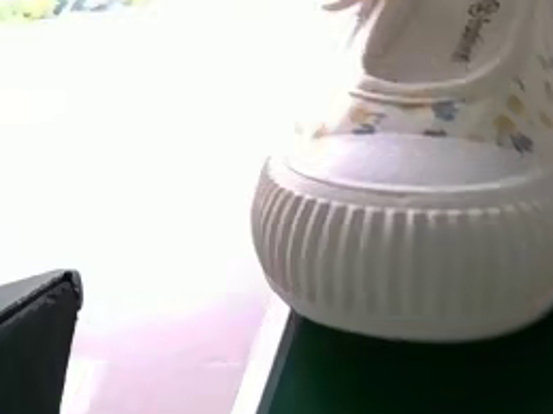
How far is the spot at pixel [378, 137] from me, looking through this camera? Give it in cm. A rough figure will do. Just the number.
19

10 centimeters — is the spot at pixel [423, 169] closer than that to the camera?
no

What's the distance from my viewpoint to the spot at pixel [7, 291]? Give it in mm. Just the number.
93

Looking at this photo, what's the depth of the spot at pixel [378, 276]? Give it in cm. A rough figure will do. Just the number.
17

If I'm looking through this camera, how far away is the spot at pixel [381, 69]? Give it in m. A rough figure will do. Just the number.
0.20

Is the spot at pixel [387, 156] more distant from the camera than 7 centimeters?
yes

